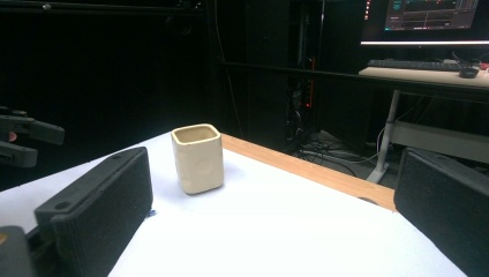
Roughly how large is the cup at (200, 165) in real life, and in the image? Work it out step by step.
Real size ≈ 13.1 cm
Edges: (194, 125), (205, 191)
Size in the image = √((205 − 194)² + (191 − 125)²) = 67 px
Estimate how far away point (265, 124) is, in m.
1.807
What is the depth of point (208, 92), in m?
1.680
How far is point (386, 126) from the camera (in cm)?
159.4
